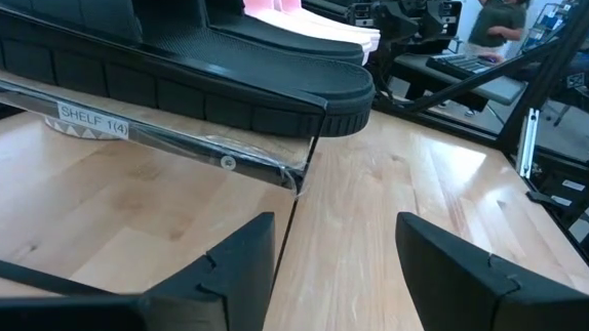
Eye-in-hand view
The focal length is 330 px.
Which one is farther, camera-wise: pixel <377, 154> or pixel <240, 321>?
pixel <377, 154>
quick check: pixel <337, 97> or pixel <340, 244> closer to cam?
pixel <337, 97>
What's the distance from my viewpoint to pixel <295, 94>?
about 0.159 m
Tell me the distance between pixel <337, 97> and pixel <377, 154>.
about 0.389 m
